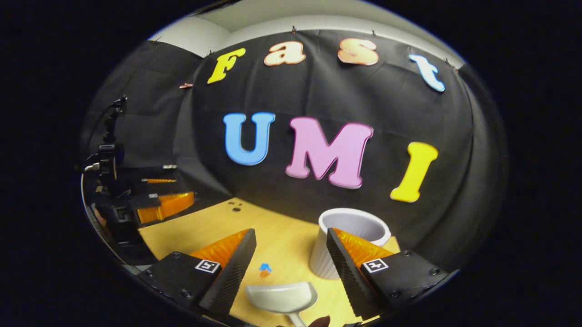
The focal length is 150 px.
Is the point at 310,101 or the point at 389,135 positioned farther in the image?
the point at 310,101

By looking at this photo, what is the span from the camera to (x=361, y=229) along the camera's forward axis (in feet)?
1.456

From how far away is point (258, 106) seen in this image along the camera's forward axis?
2.366ft

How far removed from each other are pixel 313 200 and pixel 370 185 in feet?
0.971

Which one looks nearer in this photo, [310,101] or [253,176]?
[310,101]

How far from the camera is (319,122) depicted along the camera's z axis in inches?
24.43

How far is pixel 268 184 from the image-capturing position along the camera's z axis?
80.5cm

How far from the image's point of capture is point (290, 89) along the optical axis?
633 mm

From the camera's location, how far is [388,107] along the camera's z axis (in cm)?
48.1

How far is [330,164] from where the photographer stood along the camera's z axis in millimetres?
642

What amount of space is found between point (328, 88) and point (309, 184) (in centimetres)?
53.4

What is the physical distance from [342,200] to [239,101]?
0.855m

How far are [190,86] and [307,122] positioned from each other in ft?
3.841

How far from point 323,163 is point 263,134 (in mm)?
352

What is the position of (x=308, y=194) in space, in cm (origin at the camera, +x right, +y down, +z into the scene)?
(8.7, 15.4, 71.8)

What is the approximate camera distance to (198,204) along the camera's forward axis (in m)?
0.880

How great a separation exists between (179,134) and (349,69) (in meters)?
1.256

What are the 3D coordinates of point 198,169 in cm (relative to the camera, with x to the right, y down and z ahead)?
(-71.5, 1.7, 95.2)

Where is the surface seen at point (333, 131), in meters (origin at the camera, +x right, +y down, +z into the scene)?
(0.186, -0.178, 0.604)

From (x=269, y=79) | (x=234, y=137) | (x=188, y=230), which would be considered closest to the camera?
(x=188, y=230)

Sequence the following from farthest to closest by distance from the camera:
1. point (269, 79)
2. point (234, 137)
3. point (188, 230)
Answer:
1. point (234, 137)
2. point (269, 79)
3. point (188, 230)

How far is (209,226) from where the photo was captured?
572mm

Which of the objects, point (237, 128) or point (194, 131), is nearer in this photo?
point (237, 128)
